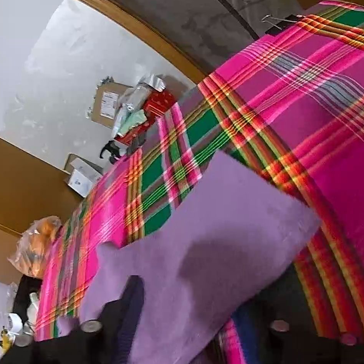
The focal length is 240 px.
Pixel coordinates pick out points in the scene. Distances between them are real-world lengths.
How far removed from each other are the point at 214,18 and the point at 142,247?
1.384 meters

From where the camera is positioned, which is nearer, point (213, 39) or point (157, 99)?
point (157, 99)

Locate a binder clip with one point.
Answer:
(279, 25)

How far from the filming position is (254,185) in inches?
5.51

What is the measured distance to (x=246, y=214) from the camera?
0.432 feet

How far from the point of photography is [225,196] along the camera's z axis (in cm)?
15.1

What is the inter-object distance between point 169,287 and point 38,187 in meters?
1.357

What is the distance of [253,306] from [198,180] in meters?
0.114

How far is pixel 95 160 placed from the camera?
1401 mm

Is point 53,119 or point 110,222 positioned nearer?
point 110,222

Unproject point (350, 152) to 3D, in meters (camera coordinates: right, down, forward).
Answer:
(0.093, -0.021, 0.107)

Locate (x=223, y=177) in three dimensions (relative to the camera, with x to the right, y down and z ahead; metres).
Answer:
(0.029, -0.004, 0.164)

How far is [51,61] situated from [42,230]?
81.7 cm

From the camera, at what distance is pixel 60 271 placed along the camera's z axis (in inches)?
15.12

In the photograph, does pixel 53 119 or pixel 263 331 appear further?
pixel 53 119

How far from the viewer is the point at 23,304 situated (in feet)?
2.438

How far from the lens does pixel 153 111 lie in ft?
3.115

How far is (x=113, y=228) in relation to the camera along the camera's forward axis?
274 mm
